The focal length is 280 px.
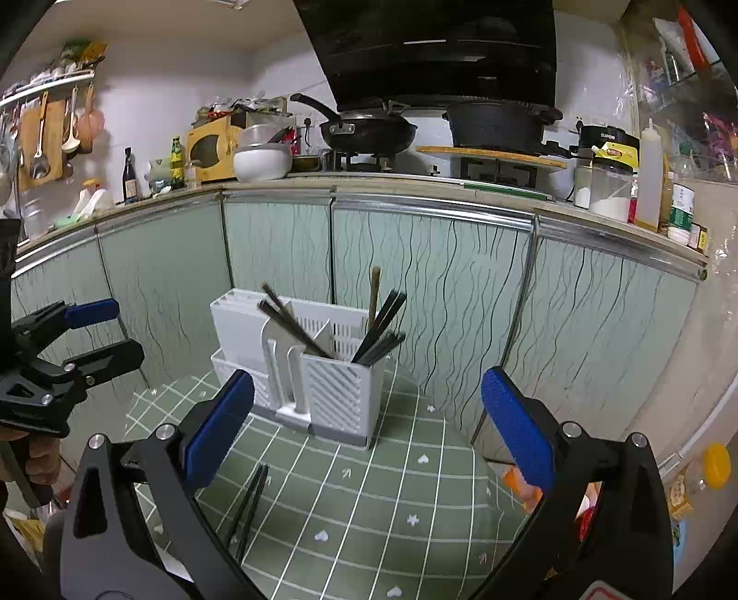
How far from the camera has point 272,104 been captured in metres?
1.000

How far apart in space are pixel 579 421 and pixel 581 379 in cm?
13.7

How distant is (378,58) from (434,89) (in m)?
0.241

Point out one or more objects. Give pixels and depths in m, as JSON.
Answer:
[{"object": "green checked table mat", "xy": [369, 489], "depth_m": 0.300}, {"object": "white slotted utensil holder", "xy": [323, 369], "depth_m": 0.304}]

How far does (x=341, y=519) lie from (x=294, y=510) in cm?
5.8

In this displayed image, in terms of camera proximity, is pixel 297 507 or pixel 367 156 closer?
pixel 297 507

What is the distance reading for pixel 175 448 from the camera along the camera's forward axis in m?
0.060

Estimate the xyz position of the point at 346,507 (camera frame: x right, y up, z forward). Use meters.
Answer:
(-0.024, -0.259, 0.275)

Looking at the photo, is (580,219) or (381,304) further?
(381,304)

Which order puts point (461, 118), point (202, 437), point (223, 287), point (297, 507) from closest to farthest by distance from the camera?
point (202, 437) < point (297, 507) < point (461, 118) < point (223, 287)

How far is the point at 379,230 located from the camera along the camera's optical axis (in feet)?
1.996

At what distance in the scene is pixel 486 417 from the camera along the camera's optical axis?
25.34 inches

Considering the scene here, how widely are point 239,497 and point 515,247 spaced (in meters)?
0.604

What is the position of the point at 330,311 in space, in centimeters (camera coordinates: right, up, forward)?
(-4.7, -2.2, 36.7)

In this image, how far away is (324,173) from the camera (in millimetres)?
736

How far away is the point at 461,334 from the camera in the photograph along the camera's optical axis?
1.978 feet

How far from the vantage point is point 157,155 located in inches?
37.20

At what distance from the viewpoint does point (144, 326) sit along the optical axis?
662mm
